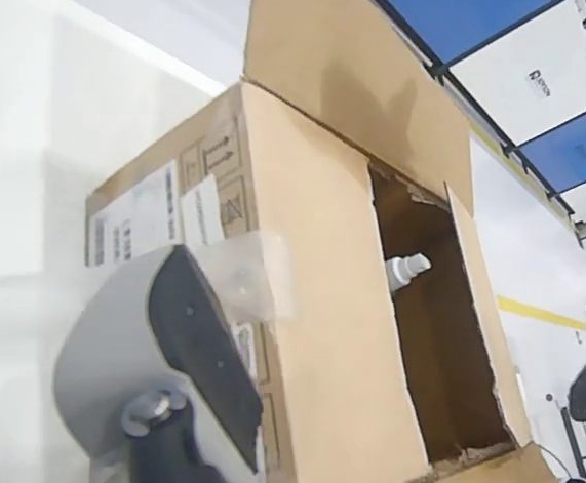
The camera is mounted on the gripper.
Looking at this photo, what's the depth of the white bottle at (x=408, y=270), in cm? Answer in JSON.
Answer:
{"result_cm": 41.3}
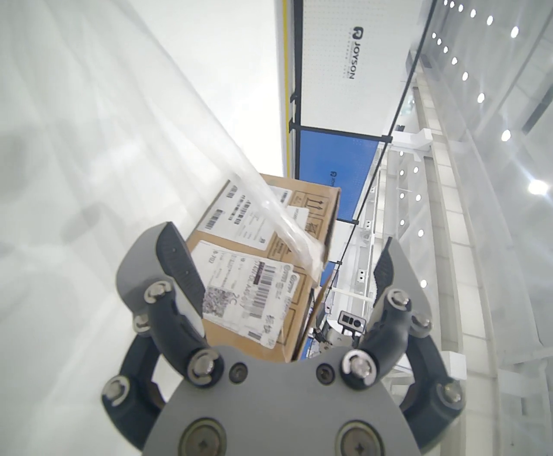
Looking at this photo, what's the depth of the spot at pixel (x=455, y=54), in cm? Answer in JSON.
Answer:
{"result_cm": 551.0}
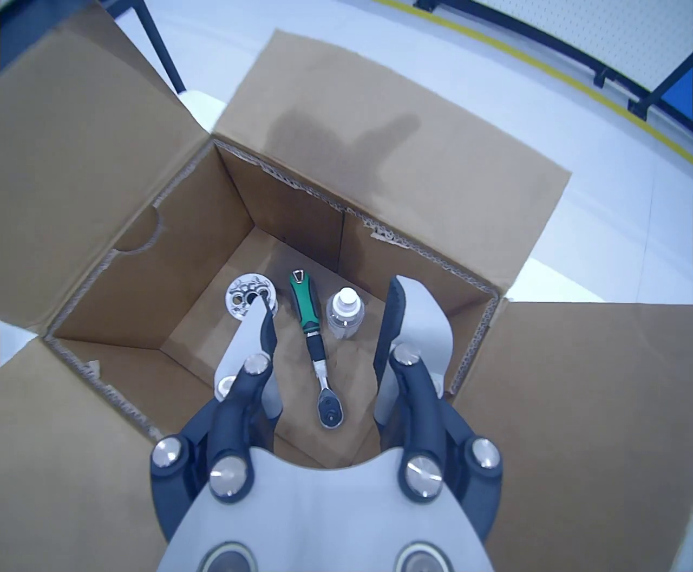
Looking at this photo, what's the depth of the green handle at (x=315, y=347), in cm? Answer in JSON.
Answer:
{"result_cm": 32.9}
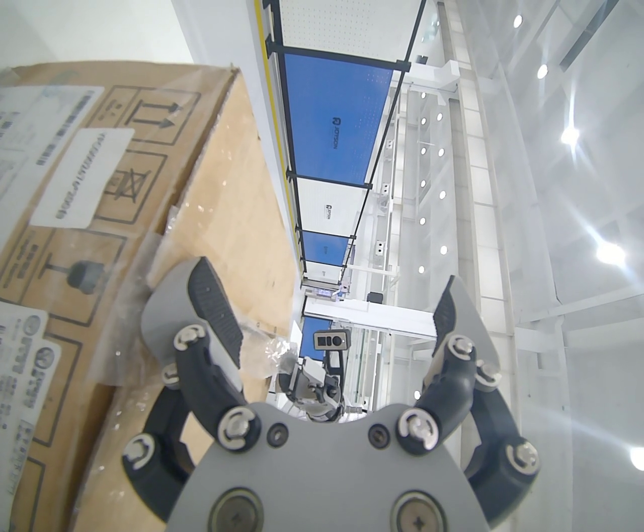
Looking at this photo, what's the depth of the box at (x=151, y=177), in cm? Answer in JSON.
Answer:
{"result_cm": 9.3}
